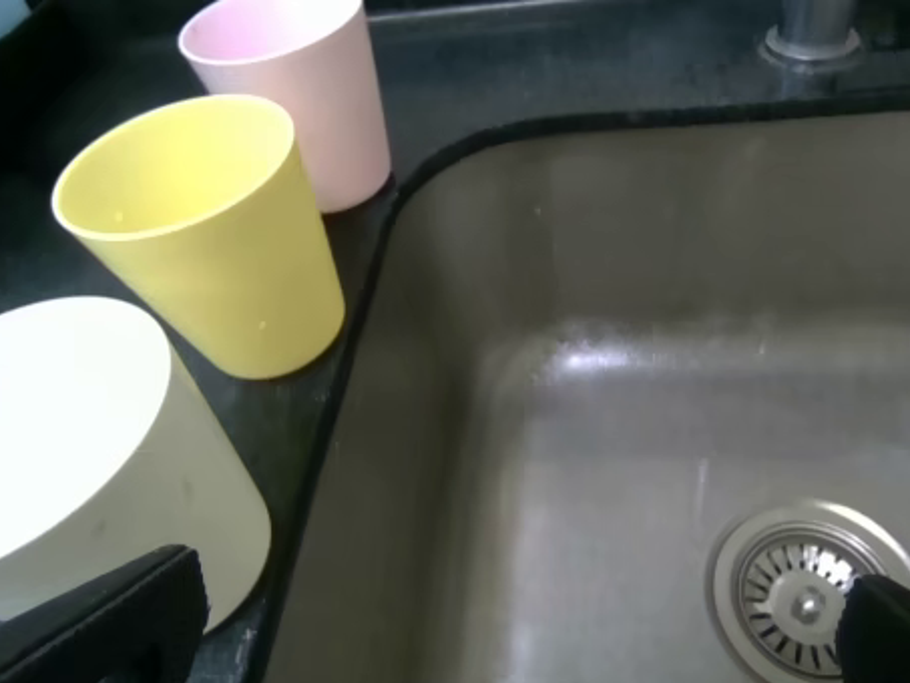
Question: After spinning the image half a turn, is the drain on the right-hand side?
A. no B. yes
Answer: A.

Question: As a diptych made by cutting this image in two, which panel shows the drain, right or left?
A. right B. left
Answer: A.

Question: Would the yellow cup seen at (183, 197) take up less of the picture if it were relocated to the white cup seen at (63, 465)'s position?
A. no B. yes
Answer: A.

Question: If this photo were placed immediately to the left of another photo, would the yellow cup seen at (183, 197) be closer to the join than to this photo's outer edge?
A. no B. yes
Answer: A.

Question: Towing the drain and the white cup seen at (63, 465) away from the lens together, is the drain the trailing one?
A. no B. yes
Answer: A.

